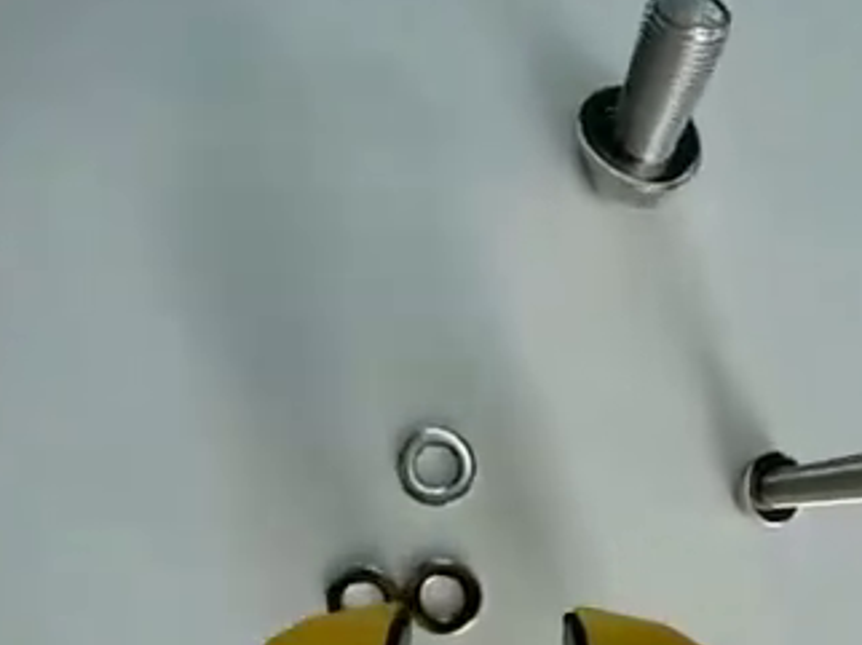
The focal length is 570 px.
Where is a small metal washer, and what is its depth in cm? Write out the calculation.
Pixel: (432, 437)
Edges: (437, 426), (437, 504)
Size in the image = 504 - 426 = 78 px
Real size ≈ 2.0 cm
Depth = focal length * real size / size in the image = 570 * 2.0 / 78 = 14.6 cm
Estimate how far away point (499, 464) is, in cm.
14.2
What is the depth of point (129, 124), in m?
0.18
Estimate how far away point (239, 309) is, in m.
0.16
